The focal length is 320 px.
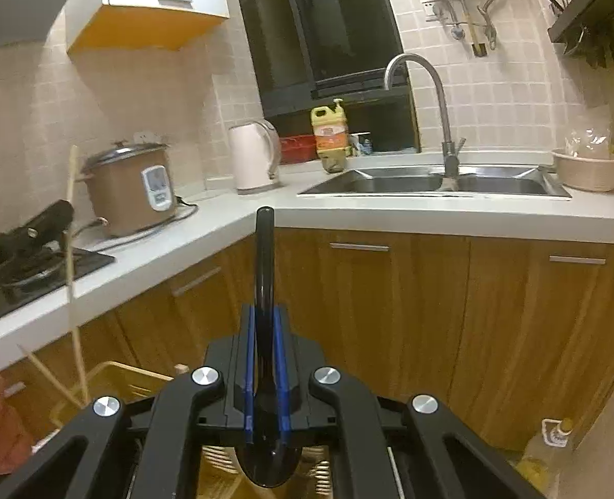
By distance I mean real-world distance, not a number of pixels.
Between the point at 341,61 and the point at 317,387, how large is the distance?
136.7 cm

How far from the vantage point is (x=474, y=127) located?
95.6 centimetres

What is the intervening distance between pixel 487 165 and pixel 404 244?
1.880ft

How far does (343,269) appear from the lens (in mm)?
765

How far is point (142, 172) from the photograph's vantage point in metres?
0.743

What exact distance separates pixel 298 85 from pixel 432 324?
113.7cm

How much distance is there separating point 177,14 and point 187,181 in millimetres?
713

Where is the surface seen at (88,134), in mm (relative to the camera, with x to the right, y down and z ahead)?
(-766, -412, 870)

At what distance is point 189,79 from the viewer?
3.842 feet

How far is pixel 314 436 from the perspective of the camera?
6.4cm

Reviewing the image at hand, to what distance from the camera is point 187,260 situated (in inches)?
24.53

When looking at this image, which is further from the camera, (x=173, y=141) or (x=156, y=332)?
(x=173, y=141)

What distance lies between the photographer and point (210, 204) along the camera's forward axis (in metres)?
0.999

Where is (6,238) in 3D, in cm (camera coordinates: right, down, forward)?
(-14.6, -0.4, 10.3)

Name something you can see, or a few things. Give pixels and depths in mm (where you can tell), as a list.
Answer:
- black spoon (265, 254): 127 mm
- basket (128, 380)
- white L-shaped counter (369, 213): 663 mm
- chopstick (70, 286)
- rice cooker (130, 193): 735 mm

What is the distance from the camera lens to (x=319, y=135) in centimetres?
128.9

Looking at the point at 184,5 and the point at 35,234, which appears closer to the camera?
the point at 35,234
